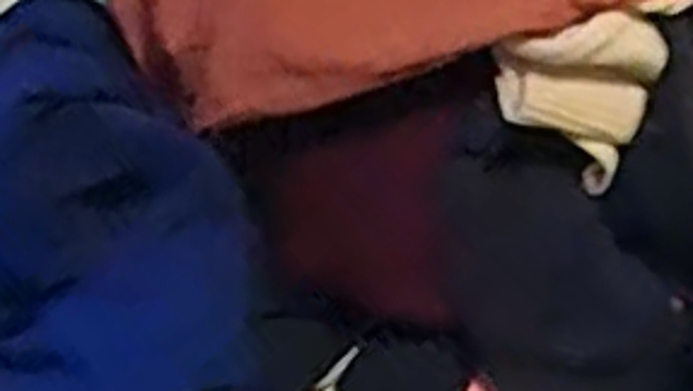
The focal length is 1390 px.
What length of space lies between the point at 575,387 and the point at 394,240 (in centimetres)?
16.0

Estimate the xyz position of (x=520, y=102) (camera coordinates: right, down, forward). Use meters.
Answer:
(0.111, -0.059, 0.883)

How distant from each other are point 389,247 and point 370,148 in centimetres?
7.0

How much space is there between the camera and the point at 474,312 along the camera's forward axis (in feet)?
3.135

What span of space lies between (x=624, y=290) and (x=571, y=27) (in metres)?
0.183

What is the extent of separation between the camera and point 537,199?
936 millimetres

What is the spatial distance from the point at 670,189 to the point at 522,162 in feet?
0.325

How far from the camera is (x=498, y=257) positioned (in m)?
0.951

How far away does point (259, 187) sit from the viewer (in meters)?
0.952

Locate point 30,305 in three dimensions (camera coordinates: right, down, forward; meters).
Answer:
(-0.210, 0.073, 0.924)

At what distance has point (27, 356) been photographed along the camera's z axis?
903mm

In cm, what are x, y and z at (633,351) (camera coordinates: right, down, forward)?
(19.3, 10.4, 92.1)

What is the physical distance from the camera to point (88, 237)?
933mm

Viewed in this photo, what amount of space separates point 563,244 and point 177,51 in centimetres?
31.3

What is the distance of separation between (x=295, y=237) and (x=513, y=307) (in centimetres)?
15.8

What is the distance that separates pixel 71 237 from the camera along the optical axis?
93.7cm

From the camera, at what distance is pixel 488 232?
37.27 inches

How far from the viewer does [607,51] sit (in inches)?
34.86
